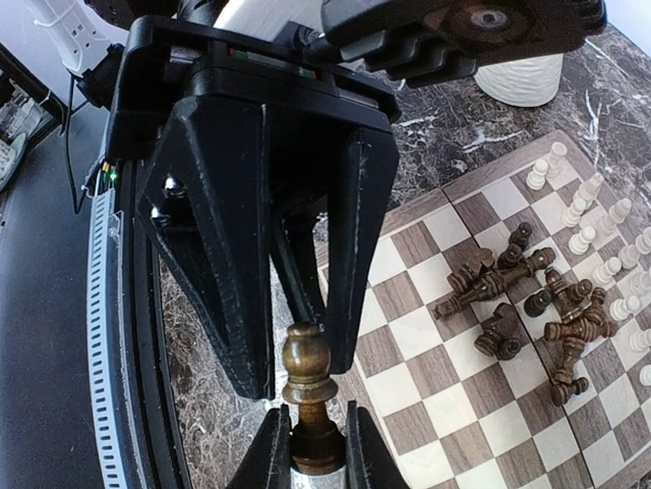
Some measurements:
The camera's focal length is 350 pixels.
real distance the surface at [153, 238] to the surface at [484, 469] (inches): 9.4
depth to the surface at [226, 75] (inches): 3.0
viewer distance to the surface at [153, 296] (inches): 13.7
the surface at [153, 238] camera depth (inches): 4.4
